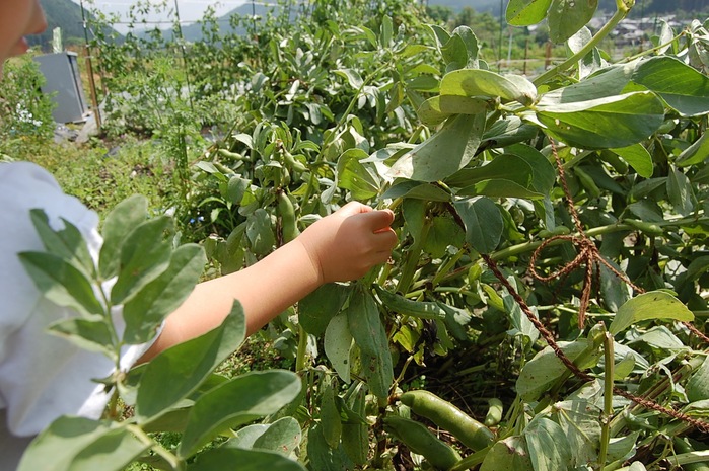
The green bean pod seen at (449,418) is roughly 2.5 centimetres across.
The true length of the green leaf seen at (604,121), not its pixel size, is 8.6 centimetres.
The camera depth at the green leaf seen at (604,121) is 68.4 centimetres.
Between the plant stem seen at (585,48) and the green bean pod seen at (449,418), the greater distance from the camera belongs to the green bean pod.
The distance from the green leaf seen at (604,121) to the plant stem seen at (585,48) is 9.3 centimetres.
